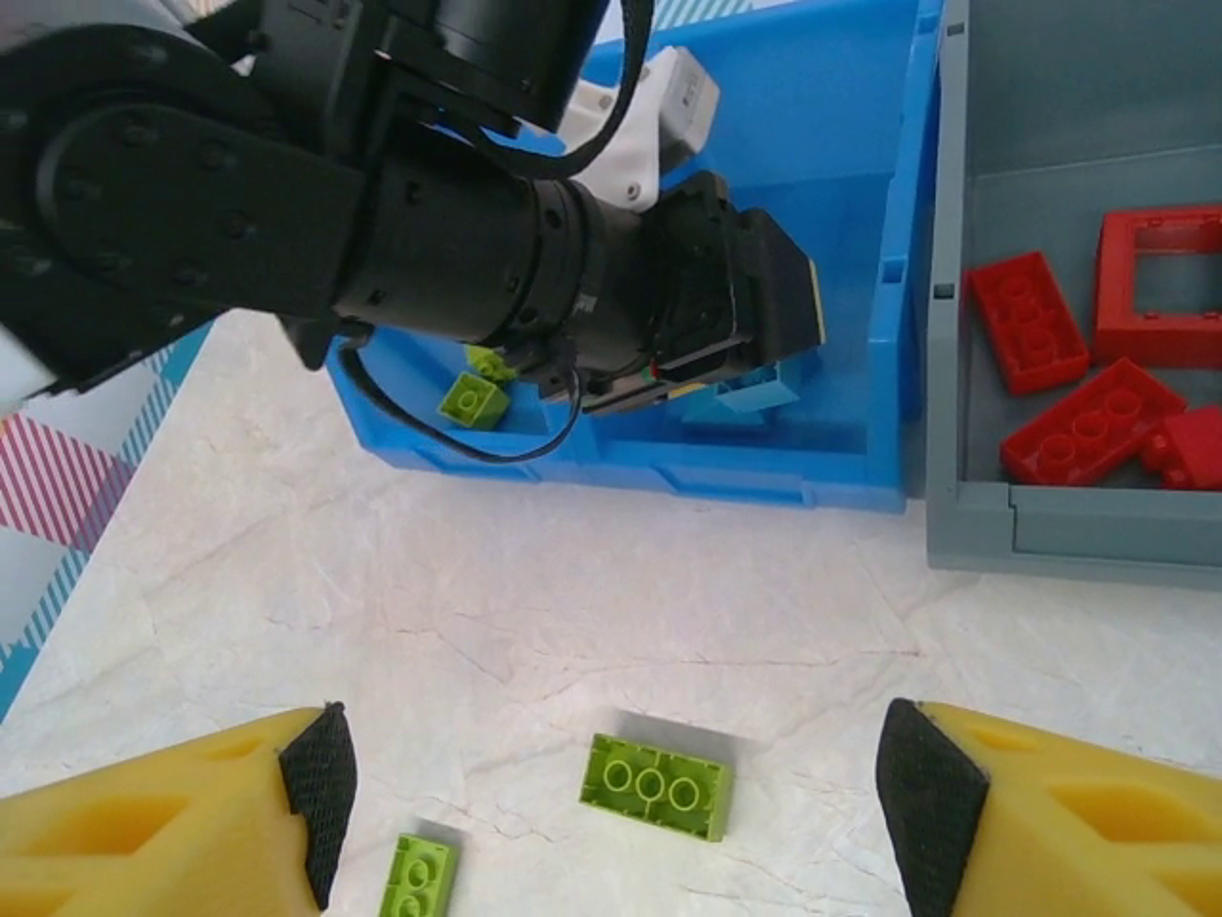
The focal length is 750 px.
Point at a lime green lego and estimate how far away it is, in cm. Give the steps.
Location: (657, 786)
Edges: (587, 769), (729, 805)
Span in pixels = √((729 - 587)² + (805 - 769)²) = 146 px
Real span ≈ 6.6 cm
Distance = focal length × real span / span in pixels = 750 × 6.6 / 146 = 33.9 cm
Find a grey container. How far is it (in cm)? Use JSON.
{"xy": [1070, 526], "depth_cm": 27.6}
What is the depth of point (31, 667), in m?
0.633
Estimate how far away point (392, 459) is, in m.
0.459
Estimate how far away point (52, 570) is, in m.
0.644
